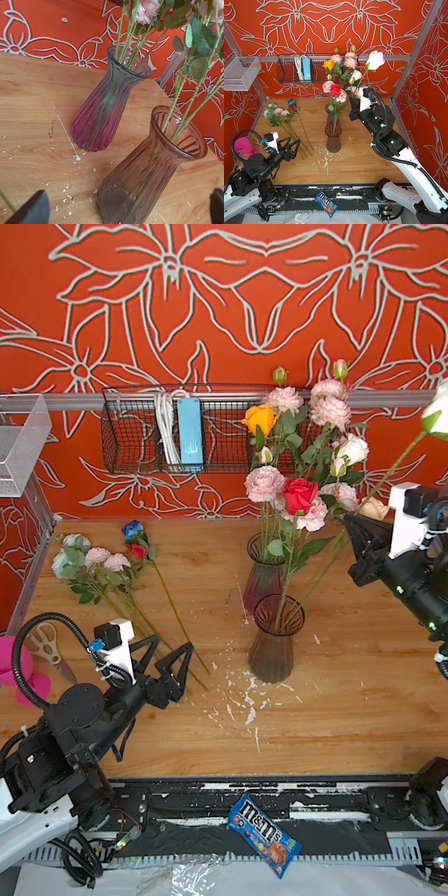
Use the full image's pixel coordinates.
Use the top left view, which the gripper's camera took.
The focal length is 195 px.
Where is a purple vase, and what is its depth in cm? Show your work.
Position in the image: (100, 112)
Edge pixels: (86, 150), (131, 57)
Apparent size = sqrt((131 - 86)^2 + (150 - 57)^2) = 103 px
Actual size ≈ 22.3 cm
Distance from the camera = focal length * actual size / apparent size = 195 * 22.3 / 103 = 42.2 cm
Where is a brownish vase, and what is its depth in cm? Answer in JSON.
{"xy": [144, 179], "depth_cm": 30.8}
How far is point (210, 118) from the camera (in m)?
0.859
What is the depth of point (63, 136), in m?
0.456
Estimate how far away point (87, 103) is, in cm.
43.2
